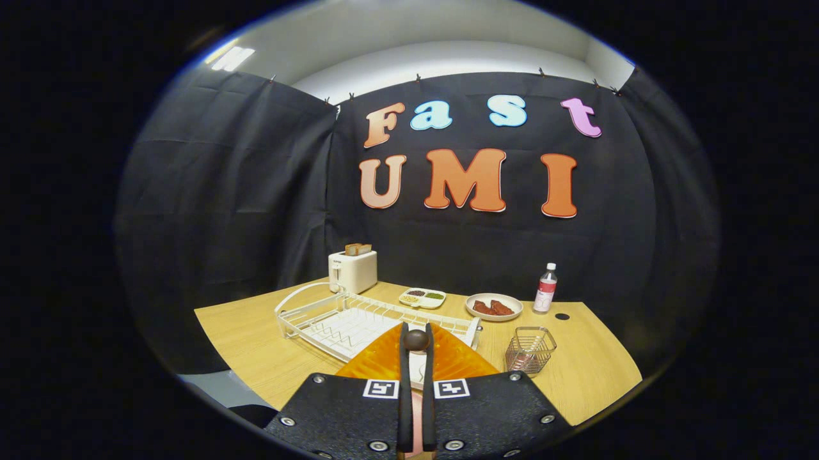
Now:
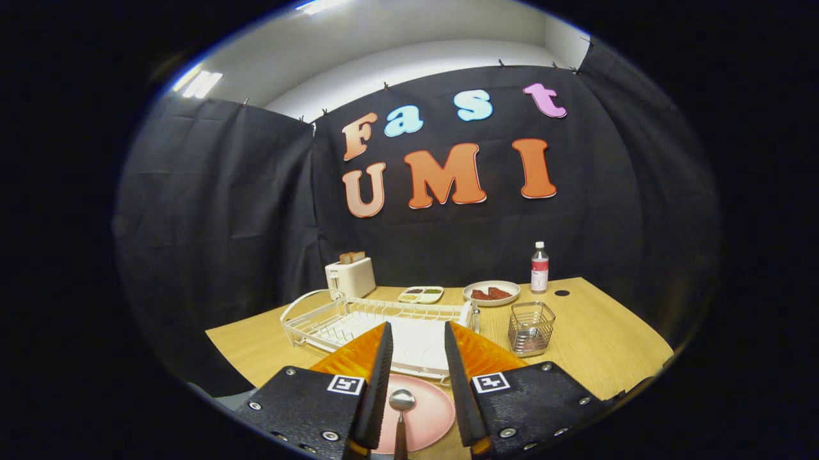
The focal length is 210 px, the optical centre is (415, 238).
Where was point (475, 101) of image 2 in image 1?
[510, 106]
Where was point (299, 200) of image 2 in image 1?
[312, 183]
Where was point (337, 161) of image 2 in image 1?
[357, 147]
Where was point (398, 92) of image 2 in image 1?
[430, 86]
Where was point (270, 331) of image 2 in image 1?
[261, 318]
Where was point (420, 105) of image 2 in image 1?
[451, 102]
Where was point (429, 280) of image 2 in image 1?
[432, 284]
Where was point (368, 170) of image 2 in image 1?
[388, 161]
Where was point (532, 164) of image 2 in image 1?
[558, 181]
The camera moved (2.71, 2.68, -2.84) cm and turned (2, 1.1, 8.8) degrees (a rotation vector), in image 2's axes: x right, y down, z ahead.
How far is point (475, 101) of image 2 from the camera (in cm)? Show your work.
Match in image 1: (510, 106)
Lens distortion: too large to triangulate
Estimated depth ≈ 75.9 cm
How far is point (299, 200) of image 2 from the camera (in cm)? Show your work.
Match in image 1: (312, 183)
Lens distortion: too large to triangulate
Estimated depth ≈ 109.5 cm
